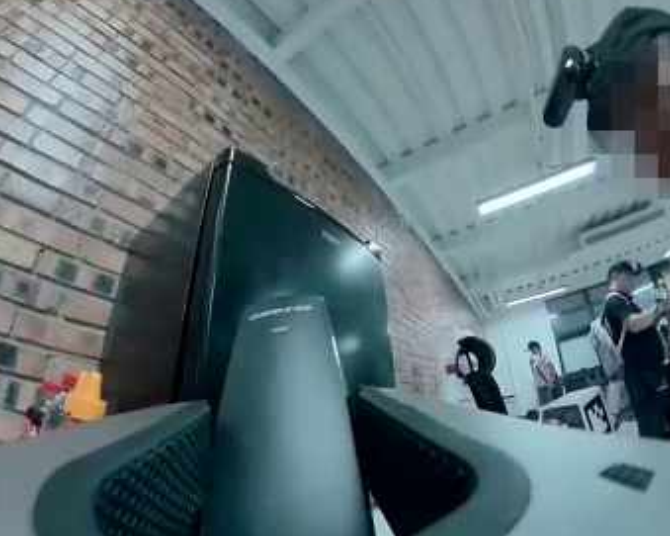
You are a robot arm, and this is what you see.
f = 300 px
which one closer to camera, the surface at (546, 214) or the surface at (50, 378)?
Answer: surface at (50, 378)
Tell me if the surface at (451, 72) is beyond 32 inches from the camera.
Answer: Yes
I'd like to know the distance between the surface at (180, 218) and the surface at (451, 72). In inches, please. Number only.
Answer: 89.0
How far apart, point to point, are the surface at (50, 378) and the surface at (477, 196), in inches? Number only.
Answer: 139.0
Can you measure the surface at (198, 16) to the surface at (546, 214), in inches? Number only.
Answer: 146.0
How do the surface at (180, 218) and the surface at (477, 196) compare, which is closer to the camera?
Answer: surface at (180, 218)
